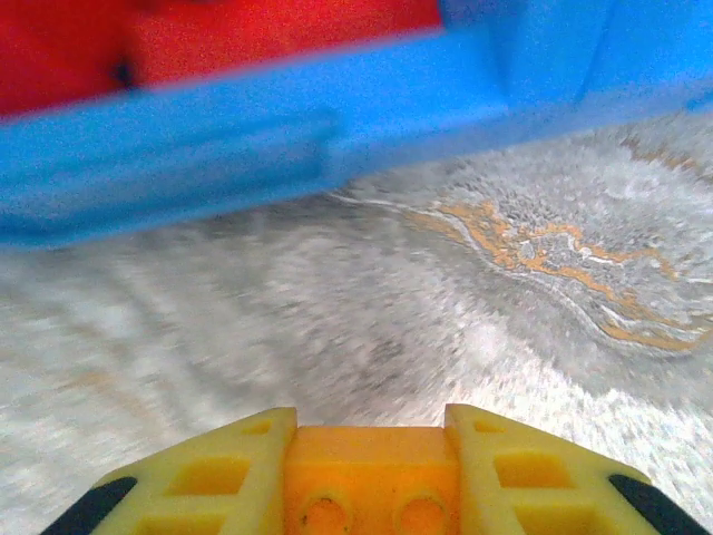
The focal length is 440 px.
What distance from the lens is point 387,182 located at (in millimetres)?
125

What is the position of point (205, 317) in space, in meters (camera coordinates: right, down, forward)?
(-0.045, 0.014, 0.125)

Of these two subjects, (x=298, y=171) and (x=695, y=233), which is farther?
(x=695, y=233)

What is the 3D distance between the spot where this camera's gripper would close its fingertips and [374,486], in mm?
21

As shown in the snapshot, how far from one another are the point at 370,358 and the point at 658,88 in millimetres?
90

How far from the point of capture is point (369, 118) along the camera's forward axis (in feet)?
0.227

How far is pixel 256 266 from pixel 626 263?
106 mm

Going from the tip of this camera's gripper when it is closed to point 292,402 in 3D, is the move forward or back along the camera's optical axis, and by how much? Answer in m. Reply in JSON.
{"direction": "forward", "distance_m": 0.032}

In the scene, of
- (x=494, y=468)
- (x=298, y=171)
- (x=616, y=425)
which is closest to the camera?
(x=494, y=468)

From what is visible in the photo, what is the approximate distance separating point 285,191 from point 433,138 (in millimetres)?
37

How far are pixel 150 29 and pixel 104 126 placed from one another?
3.4cm

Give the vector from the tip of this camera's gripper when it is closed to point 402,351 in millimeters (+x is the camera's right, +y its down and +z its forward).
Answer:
(10, -11, 32)

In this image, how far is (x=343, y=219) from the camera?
0.410 ft

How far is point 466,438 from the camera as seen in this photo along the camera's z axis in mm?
75

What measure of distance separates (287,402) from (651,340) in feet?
0.348

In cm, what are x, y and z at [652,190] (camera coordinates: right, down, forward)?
(8.4, -2.3, 12.5)

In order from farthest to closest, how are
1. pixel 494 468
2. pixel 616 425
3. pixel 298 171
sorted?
1. pixel 616 425
2. pixel 298 171
3. pixel 494 468

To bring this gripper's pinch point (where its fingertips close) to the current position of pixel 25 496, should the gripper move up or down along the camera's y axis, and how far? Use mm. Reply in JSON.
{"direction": "down", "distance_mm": 31}

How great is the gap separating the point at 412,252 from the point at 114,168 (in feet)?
0.256

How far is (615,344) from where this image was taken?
12.5cm

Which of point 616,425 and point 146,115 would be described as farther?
point 616,425

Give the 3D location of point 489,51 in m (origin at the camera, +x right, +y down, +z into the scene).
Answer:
(0.020, -0.034, 0.068)

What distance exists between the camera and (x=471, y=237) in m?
0.125

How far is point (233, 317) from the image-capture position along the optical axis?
0.125 meters

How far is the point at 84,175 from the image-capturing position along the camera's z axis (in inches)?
2.80

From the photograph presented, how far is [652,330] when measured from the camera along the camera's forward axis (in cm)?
12.5

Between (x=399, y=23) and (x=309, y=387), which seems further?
(x=309, y=387)
